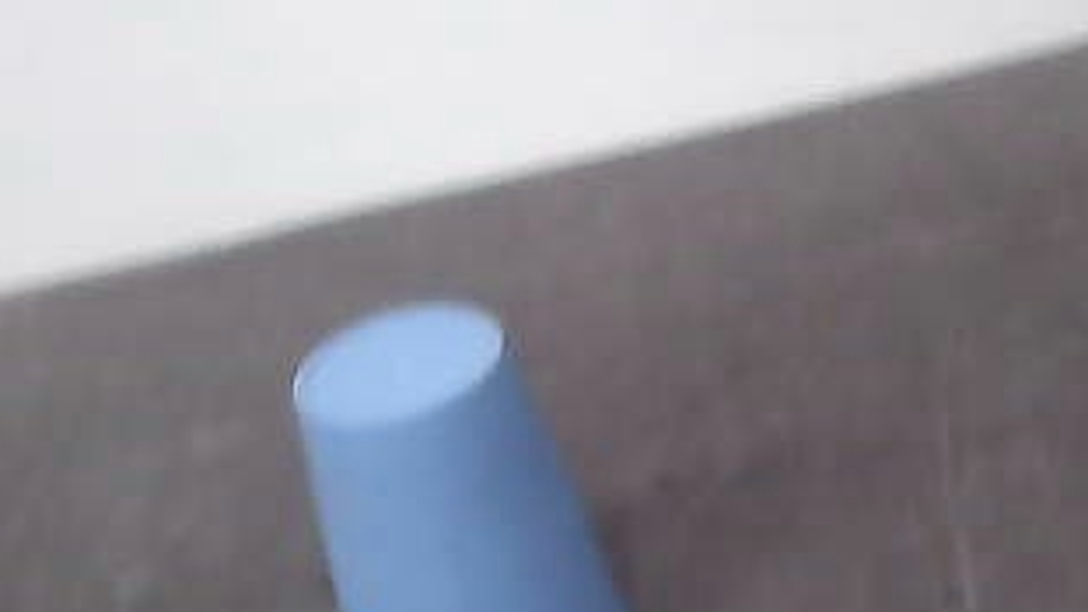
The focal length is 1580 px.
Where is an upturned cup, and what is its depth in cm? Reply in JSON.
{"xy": [453, 536], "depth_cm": 40.2}
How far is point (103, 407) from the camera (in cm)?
65.2
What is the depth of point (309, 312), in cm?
68.5
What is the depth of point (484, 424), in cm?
39.5
